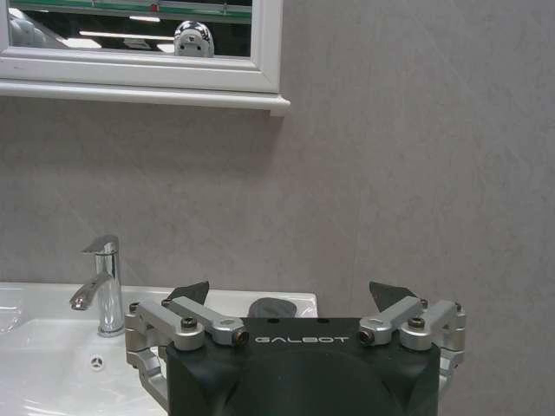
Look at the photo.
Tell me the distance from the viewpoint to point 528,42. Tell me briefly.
Depth: 65.7cm.
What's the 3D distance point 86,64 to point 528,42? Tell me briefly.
The distance is about 81.1cm.
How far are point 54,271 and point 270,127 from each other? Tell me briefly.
Best guess: 53.9cm.
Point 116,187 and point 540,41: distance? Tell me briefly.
That's roughly 88.4cm.
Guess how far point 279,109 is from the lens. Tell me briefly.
I'd estimate 56.4cm.
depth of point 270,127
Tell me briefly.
The depth is 66.9cm.
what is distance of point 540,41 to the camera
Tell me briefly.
I'd estimate 65.7cm.
